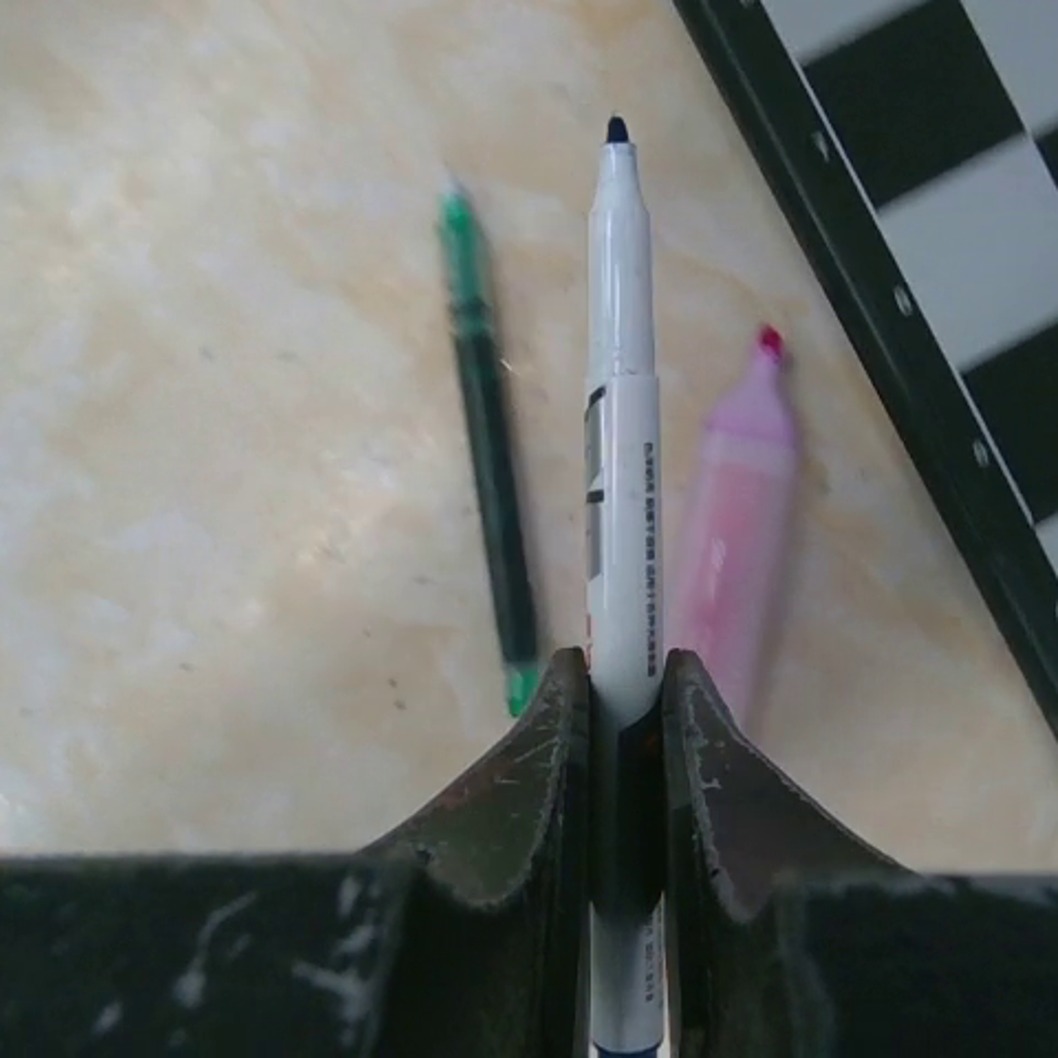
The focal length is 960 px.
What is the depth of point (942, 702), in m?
0.222
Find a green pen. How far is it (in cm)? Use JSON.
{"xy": [463, 243], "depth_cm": 21.0}
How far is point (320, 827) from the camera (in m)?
0.223
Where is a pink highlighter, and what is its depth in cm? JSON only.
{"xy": [728, 552], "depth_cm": 21.9}
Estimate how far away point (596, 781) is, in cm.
9.2
